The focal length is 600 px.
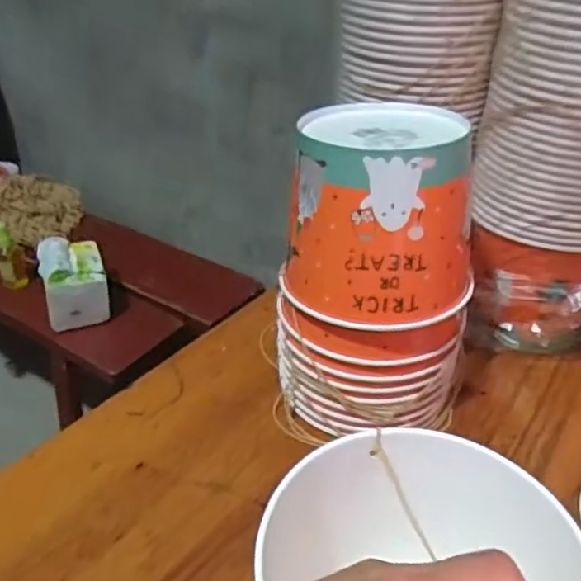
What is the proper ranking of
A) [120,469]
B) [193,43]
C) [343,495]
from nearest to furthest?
[343,495] → [120,469] → [193,43]

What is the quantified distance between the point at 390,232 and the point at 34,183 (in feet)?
3.258

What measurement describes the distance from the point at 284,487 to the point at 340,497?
0.148ft

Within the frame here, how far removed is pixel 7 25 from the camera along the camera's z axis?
1534 millimetres

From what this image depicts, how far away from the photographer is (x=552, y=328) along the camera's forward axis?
1.991 feet

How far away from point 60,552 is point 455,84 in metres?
0.508

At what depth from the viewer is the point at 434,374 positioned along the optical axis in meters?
0.502

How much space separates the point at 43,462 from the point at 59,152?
1.486m

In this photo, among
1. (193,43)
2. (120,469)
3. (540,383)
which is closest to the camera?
(120,469)

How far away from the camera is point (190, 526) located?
0.449m

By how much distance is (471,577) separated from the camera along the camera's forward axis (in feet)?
0.732

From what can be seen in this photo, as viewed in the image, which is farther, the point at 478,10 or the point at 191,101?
the point at 191,101

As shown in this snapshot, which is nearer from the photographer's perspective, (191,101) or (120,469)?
(120,469)

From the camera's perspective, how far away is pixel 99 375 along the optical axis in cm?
91.5

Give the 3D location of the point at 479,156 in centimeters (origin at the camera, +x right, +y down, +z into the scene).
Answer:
(18.2, -12.9, 57.3)

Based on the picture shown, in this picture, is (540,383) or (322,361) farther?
(540,383)

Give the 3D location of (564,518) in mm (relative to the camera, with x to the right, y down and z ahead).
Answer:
(142, 118, 310)

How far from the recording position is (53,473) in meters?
0.479

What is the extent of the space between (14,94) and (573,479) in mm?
1670

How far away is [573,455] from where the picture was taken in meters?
0.521

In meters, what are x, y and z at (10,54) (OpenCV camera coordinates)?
(-0.739, -0.622, 1.577)

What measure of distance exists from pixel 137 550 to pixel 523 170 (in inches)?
17.39

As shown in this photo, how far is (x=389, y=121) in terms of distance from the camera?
46.6cm
